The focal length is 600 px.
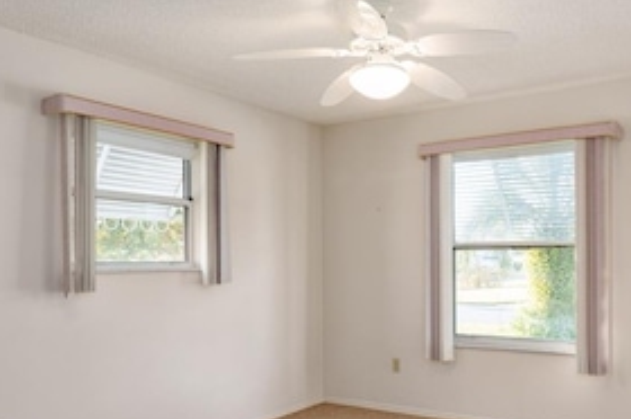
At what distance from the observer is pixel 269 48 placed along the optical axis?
11.7 ft

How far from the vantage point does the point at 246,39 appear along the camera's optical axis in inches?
135

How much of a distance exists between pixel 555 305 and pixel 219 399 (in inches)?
97.0

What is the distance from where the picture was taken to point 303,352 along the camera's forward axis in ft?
16.5

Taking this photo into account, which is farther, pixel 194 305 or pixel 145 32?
pixel 194 305

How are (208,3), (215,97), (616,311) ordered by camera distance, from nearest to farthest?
(208,3) < (616,311) < (215,97)

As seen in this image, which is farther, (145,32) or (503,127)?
(503,127)

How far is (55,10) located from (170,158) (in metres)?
1.22

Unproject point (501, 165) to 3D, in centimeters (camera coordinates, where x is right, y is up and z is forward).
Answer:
(141, 32, 437)

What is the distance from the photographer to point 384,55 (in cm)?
282

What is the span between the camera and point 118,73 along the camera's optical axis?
3.97 metres

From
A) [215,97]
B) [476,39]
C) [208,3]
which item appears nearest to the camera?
[476,39]

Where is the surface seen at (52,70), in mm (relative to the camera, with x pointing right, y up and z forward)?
(-1377, 733, 3677)

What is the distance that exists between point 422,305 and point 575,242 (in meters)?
1.32

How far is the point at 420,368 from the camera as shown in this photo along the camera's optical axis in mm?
4619

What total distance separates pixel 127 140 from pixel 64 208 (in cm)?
63

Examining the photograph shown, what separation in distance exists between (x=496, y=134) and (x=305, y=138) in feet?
5.42

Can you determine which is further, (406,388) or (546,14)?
(406,388)

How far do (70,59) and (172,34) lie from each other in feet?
2.23

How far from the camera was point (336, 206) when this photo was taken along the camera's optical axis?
5.20 m

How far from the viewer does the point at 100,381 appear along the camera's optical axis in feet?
12.1

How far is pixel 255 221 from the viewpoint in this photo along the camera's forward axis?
4.73 metres

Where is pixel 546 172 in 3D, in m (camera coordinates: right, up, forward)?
(1.67, 0.27, 4.14)
